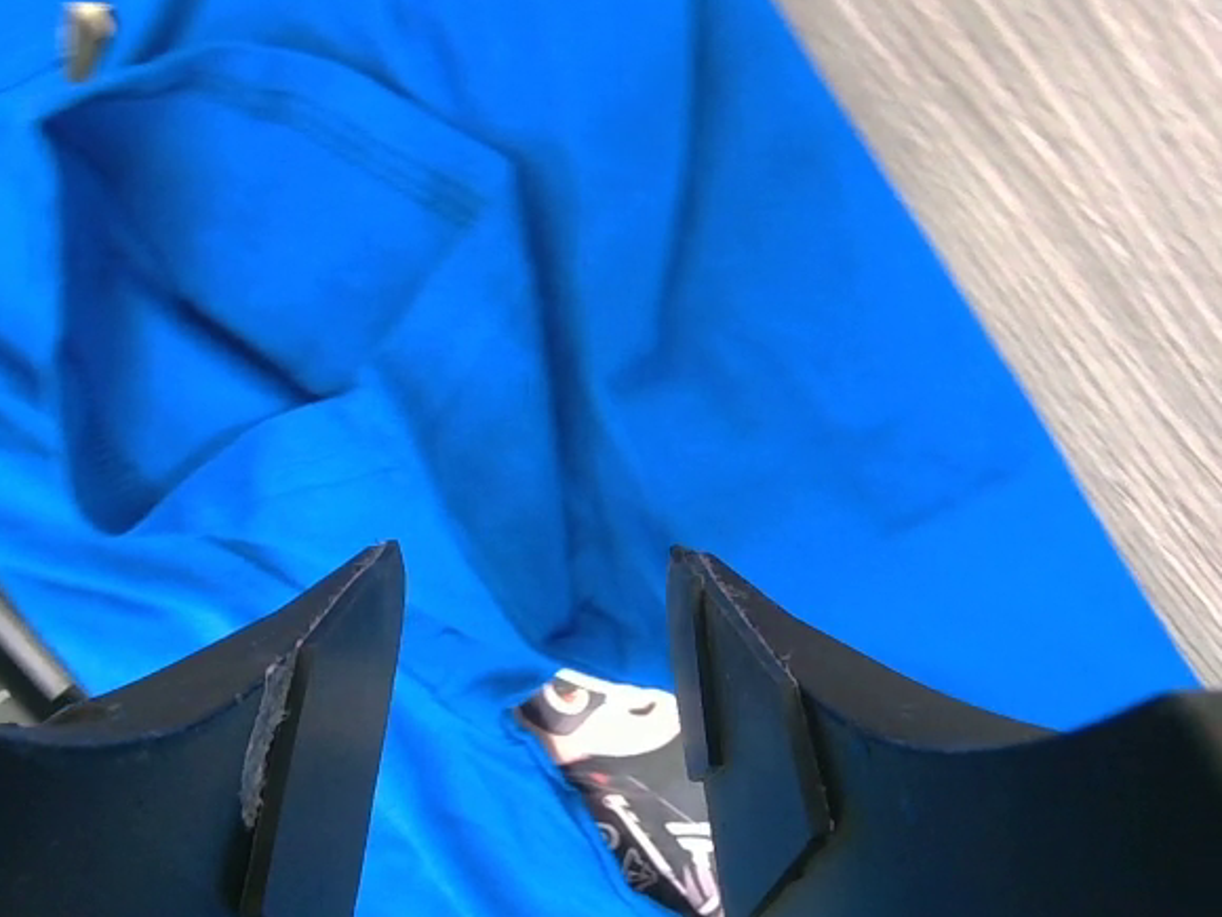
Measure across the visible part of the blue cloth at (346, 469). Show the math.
Actual size ≈ 24.8 cm
Edge pixels: (57, 647), (865, 152)
Size in the image = √((865 − 57)² + (647 − 152)²) = 948 px
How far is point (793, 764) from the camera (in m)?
0.079
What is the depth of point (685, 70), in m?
0.165
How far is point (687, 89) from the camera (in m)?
0.166
